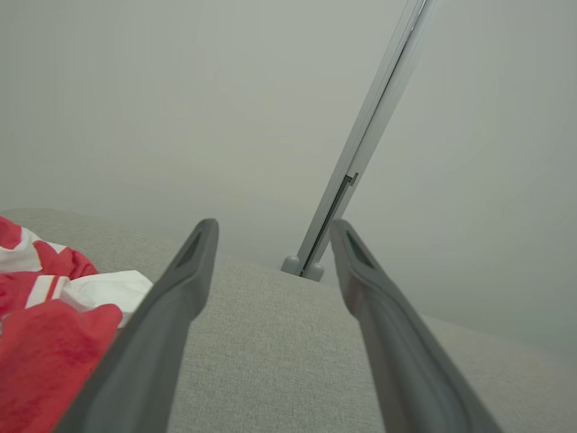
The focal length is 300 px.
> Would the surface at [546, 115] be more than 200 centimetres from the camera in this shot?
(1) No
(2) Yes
1
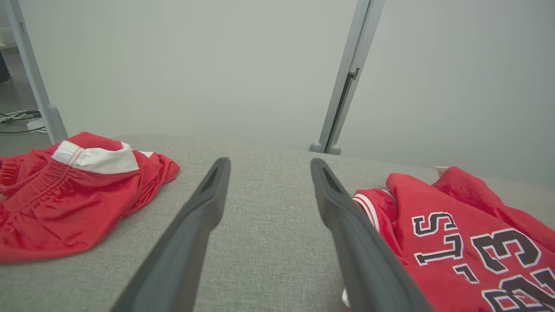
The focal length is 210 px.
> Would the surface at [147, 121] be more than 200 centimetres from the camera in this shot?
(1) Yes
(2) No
2
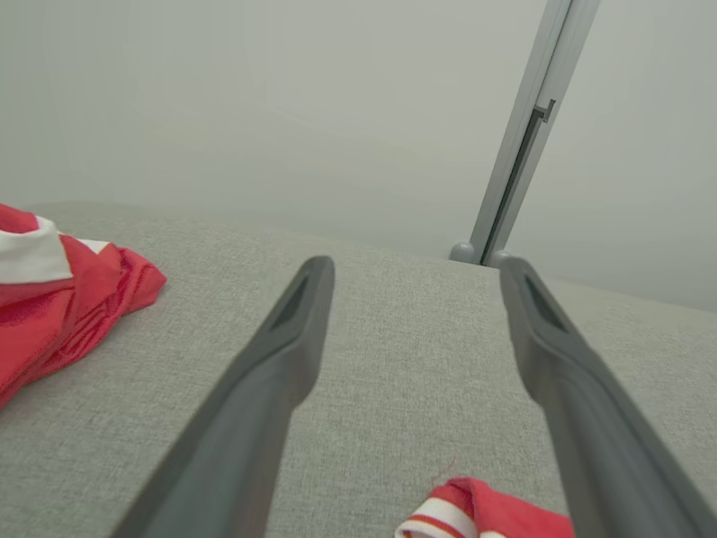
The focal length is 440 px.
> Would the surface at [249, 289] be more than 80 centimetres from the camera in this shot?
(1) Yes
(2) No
2
